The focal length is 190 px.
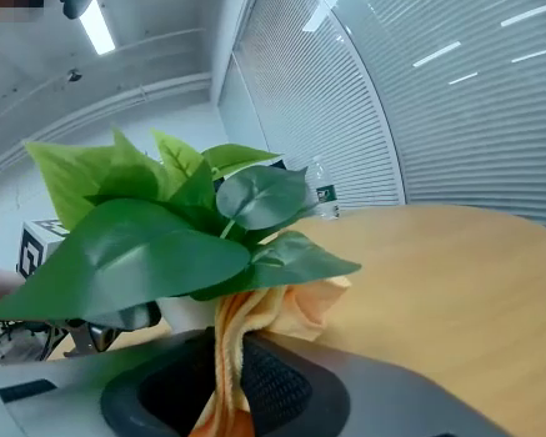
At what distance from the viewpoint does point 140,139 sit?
2.258 metres

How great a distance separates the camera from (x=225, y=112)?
7.672 ft

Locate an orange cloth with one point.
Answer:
[226,415]

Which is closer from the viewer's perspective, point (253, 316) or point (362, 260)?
point (253, 316)

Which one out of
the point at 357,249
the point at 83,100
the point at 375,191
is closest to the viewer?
the point at 357,249

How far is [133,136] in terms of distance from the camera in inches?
87.24

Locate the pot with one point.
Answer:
[189, 312]

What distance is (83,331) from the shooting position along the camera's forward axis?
10.9cm

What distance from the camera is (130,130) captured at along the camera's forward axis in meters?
2.200

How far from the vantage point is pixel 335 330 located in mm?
167

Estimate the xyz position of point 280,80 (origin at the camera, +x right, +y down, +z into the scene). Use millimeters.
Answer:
(90, -957, 1187)

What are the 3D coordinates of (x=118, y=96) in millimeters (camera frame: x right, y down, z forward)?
(-1901, -1674, 1711)

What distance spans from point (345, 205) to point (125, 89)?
334.3 centimetres

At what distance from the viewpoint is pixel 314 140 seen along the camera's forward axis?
1.143m

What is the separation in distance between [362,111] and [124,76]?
3.123 m

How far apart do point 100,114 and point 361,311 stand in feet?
10.511

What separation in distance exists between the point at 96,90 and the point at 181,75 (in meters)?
1.332

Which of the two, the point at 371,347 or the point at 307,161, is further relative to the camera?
the point at 307,161

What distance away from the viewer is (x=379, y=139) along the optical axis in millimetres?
772
